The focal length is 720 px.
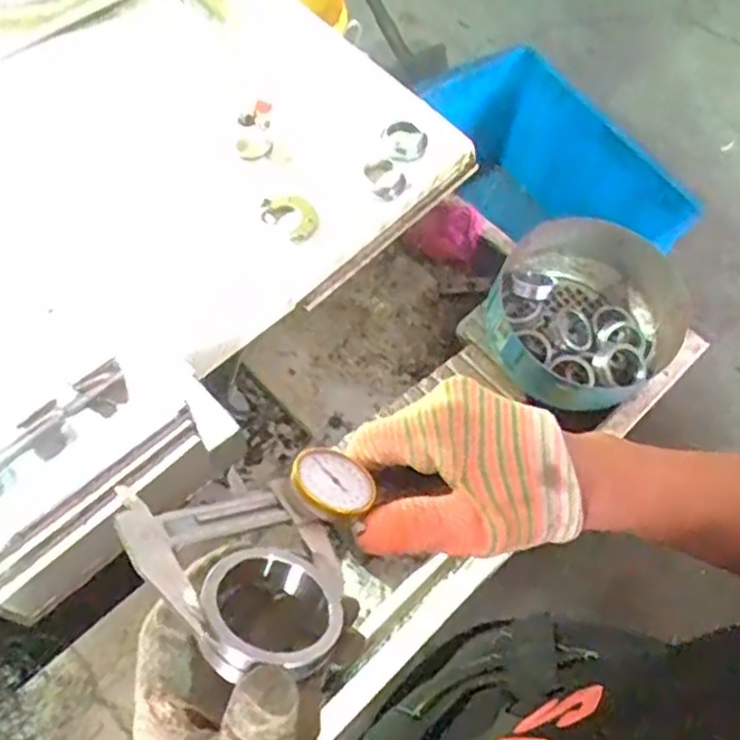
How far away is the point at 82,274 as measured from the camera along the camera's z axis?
61.8cm

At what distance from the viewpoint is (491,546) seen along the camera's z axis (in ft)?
1.045

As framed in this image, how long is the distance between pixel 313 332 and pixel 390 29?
1.159m

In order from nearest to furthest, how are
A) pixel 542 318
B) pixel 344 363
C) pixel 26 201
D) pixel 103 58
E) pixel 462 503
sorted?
1. pixel 462 503
2. pixel 26 201
3. pixel 542 318
4. pixel 344 363
5. pixel 103 58

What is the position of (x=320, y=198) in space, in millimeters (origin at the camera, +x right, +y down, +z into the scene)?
(-53, -181, 759)

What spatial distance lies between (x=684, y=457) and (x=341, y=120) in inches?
21.62

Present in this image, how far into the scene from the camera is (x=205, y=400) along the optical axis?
0.638m

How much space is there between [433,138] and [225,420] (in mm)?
384

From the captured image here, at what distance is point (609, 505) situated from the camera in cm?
35.5

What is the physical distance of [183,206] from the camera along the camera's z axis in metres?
0.706

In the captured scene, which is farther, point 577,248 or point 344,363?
point 344,363

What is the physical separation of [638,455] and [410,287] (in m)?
0.626

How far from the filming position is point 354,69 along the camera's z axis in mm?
793

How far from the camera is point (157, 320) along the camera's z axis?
2.090 feet

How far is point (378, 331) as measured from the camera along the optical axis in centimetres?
94.4

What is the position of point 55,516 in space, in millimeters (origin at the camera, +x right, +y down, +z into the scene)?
(-235, 110, 538)

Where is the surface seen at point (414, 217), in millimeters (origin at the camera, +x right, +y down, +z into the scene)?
(48, -167, 788)

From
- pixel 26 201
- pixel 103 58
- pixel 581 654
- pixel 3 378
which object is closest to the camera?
pixel 581 654

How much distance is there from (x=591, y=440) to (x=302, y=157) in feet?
1.730

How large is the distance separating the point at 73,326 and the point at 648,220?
1453 millimetres

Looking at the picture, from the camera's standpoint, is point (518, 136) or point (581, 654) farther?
point (518, 136)

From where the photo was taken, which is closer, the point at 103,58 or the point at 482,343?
the point at 482,343

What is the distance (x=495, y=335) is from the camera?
757mm
